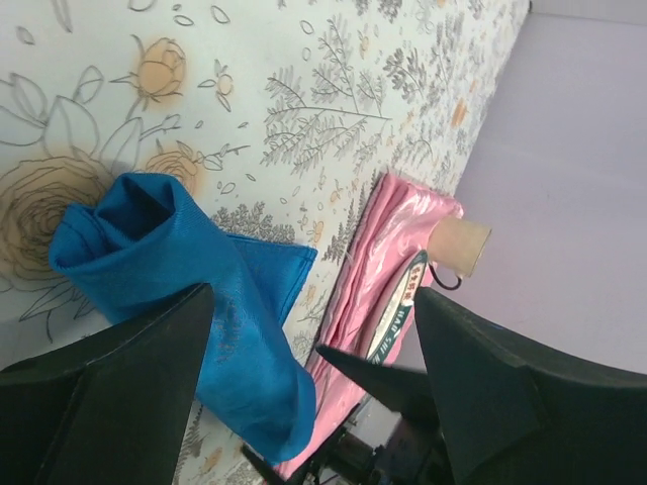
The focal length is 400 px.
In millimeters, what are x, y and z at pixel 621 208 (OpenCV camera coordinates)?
(523, -64, 671)

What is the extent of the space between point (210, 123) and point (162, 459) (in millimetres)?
114

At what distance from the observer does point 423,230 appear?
1.852 feet

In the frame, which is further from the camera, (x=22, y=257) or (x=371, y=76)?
(x=371, y=76)

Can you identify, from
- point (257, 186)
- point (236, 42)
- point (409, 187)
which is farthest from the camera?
point (409, 187)

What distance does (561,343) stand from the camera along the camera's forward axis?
0.725 meters

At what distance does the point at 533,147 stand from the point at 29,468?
2.717 ft

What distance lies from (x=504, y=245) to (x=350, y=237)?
53.5 centimetres

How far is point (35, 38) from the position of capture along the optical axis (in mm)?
93

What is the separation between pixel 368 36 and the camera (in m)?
0.231

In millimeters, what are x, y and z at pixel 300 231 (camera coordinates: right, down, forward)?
(-9, -9, 253)

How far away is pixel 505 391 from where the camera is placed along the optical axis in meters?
0.079

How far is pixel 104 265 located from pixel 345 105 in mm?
175

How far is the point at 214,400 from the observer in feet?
0.636

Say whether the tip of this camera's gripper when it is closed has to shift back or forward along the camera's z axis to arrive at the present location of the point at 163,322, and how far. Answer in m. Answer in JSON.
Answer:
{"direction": "back", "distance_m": 0.045}

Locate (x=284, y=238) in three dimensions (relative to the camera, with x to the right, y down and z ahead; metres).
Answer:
(-0.019, -0.004, 0.238)

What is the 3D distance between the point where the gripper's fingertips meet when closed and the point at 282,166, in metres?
0.083

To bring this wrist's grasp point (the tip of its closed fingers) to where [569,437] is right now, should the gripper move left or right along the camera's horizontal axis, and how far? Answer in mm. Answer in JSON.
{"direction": "right", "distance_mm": 40}

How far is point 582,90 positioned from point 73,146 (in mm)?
822

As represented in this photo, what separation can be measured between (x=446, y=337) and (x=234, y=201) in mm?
111

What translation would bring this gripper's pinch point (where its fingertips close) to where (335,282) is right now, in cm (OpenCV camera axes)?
(1.9, 1.4, 20.0)

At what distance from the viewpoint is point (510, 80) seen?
0.733m

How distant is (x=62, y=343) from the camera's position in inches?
5.17

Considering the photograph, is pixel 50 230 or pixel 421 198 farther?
pixel 421 198

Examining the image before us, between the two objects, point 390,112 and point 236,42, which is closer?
point 236,42

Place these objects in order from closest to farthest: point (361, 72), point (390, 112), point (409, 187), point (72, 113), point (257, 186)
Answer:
point (72, 113), point (257, 186), point (361, 72), point (390, 112), point (409, 187)

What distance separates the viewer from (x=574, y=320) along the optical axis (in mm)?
713
